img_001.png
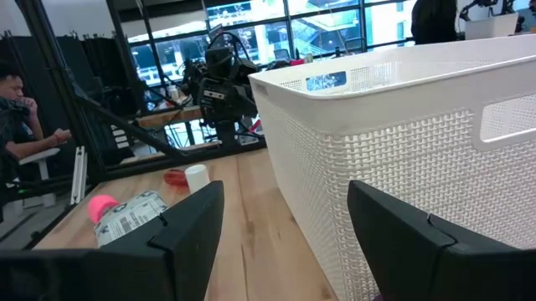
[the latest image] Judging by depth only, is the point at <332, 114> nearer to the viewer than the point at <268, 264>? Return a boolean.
True
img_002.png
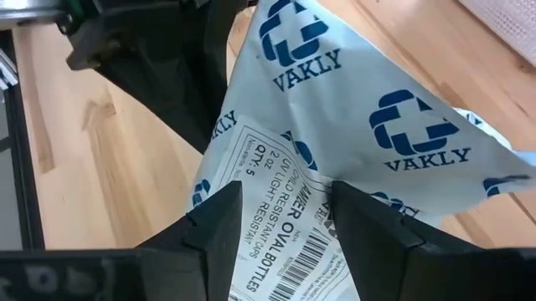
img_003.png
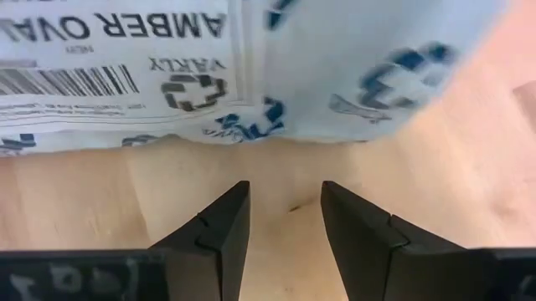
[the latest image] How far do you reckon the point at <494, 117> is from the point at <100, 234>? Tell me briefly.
About 17.7 cm, straight-line.
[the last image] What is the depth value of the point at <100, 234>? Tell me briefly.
10.7 cm.
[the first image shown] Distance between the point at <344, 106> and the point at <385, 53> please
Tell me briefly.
I'd say 43.7 cm.
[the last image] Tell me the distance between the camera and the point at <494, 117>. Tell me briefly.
The point at <494, 117> sits about 12.2 cm away.
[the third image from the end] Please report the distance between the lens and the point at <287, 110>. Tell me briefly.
23.5 cm, roughly.
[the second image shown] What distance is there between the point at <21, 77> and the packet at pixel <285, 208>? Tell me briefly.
About 36.5 cm.
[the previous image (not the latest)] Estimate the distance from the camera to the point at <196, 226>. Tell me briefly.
Somewhere near 6.7 cm.
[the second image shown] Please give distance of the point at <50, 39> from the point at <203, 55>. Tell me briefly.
I'd say 32.4 cm.
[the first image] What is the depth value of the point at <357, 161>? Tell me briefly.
16.7 cm or so.
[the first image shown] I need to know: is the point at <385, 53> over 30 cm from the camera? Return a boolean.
True
